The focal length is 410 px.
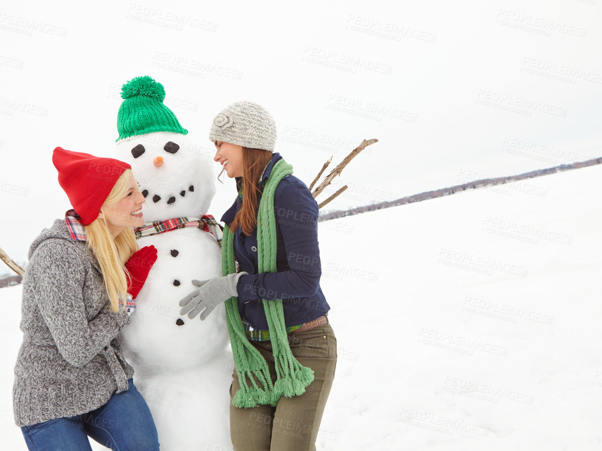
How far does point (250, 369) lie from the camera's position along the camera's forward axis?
1.67 meters

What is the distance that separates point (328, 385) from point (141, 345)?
2.51 ft

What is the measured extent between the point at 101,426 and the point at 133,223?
74 centimetres

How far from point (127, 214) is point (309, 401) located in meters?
0.98

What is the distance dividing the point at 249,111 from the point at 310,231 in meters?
0.56

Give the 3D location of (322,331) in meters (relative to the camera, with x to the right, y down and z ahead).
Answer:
(0.09, 0.43, 1.70)

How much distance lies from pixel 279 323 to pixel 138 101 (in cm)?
113

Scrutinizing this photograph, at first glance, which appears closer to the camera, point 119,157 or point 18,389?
point 18,389

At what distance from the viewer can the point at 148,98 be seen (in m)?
1.84

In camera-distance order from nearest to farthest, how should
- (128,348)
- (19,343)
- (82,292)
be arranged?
(82,292) < (128,348) < (19,343)

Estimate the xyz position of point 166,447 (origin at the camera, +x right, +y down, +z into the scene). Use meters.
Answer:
(-0.52, 0.87, 1.63)

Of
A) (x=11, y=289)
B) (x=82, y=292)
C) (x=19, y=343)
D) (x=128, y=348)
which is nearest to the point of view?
(x=82, y=292)

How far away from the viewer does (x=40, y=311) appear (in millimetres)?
1445

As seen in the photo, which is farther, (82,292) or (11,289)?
(11,289)

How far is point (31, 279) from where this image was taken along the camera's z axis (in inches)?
55.7

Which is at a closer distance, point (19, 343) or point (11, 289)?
point (19, 343)

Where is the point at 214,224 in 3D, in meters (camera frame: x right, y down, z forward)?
(-0.39, 0.00, 1.91)

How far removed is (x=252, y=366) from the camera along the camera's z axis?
1.67m

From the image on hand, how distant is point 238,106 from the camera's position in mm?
1693

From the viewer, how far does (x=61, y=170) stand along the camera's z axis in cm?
151

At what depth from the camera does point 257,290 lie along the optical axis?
5.03ft

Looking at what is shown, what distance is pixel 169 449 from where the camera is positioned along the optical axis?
64.0 inches

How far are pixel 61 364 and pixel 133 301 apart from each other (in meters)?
0.31
